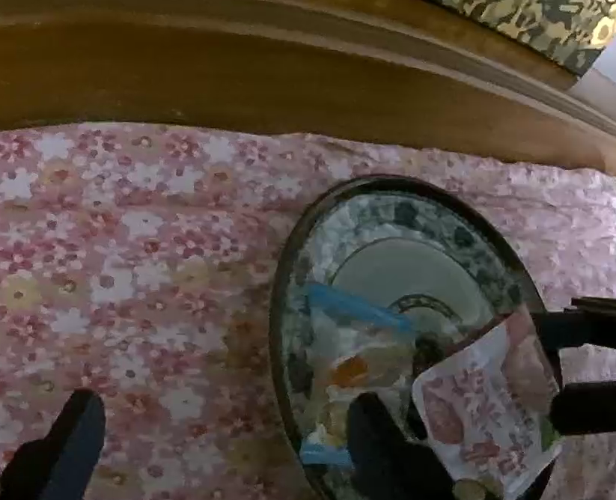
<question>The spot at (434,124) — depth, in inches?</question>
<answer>8.9 inches</answer>
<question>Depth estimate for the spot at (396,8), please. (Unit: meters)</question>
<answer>0.196 meters</answer>
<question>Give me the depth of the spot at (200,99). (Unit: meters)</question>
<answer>0.162 meters</answer>
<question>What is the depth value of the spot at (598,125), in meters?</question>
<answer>0.295 meters</answer>
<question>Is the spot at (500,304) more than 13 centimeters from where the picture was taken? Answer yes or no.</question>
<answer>yes</answer>
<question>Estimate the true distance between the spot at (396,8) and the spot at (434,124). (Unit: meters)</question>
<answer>0.062 meters</answer>
